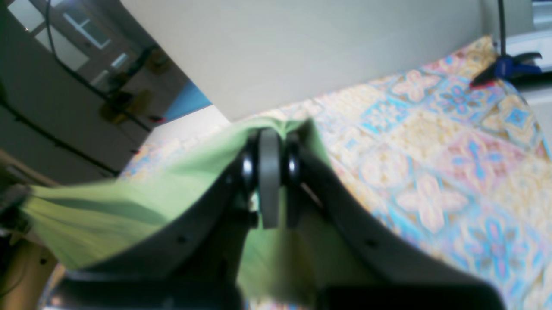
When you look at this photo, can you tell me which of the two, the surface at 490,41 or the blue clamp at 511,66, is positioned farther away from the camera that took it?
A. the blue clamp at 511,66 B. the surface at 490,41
B
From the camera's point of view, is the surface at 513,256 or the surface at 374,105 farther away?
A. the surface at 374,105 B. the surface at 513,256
A
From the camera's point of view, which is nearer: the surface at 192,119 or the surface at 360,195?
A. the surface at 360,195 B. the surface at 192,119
A
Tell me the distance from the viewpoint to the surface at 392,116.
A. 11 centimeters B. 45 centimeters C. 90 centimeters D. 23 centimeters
B
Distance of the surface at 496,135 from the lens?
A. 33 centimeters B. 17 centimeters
A
